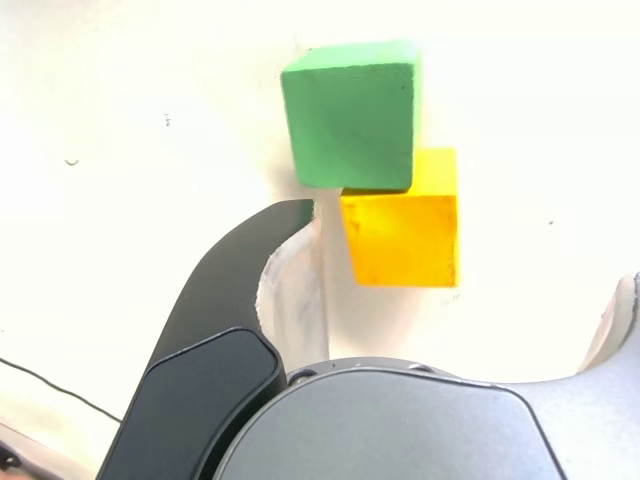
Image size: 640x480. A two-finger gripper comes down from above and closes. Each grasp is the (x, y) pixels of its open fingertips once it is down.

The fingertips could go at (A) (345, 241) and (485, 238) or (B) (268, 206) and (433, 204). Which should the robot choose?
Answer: A

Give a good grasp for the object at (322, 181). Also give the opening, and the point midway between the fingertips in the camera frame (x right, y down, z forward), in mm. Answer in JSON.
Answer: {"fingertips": [[288, 164], [500, 134]], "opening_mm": 84, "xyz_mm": [27, -36, 154]}

